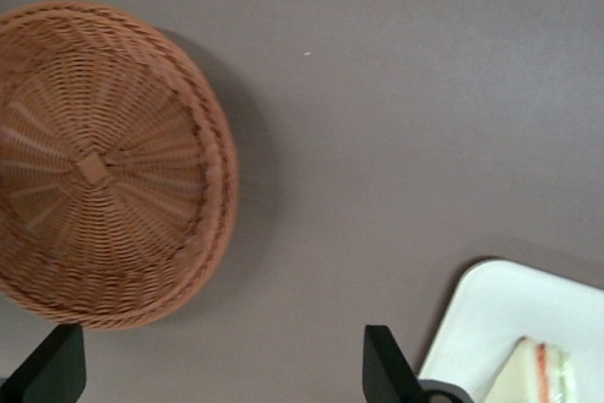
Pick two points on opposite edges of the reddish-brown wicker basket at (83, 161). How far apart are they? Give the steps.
True span ~ 28.7 cm
Opposite edges: (8, 13), (159, 316)
Span in pixels = sqrt((159 - 8)**2 + (316 - 13)**2) = 339 px
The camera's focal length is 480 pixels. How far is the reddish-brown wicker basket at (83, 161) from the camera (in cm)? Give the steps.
Distance from the camera = focal length * true span / span in pixels = 480 * 28.7 / 339 = 40.6 cm
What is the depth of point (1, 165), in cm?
47.0
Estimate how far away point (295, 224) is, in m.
0.445
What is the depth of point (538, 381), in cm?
40.7
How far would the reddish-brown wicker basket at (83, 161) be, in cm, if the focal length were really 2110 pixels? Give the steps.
Distance from the camera = focal length * true span / span in pixels = 2110 * 28.7 / 339 = 178.6 cm
